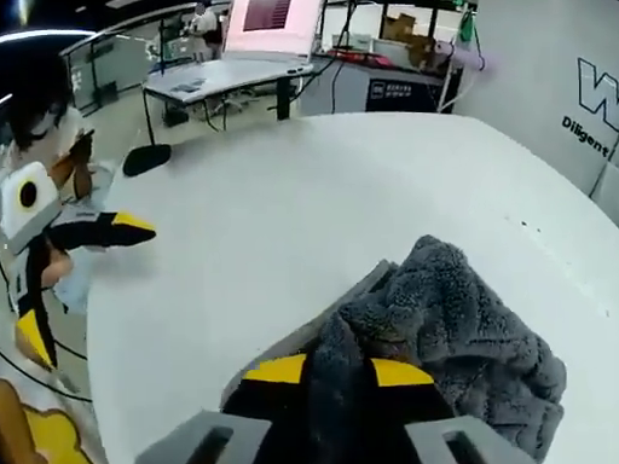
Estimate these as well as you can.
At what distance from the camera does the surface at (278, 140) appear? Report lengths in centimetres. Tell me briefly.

Roughly 46.6cm from the viewpoint.

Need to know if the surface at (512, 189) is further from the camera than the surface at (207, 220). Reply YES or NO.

YES.

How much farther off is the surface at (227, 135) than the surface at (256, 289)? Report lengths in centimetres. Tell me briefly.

Roughly 25.7cm farther from the camera.

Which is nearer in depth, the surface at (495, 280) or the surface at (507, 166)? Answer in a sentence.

Pretty sure it's the surface at (495, 280).

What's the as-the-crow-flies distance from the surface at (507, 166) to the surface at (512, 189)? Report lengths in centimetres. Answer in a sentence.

I'd say 14.2cm.

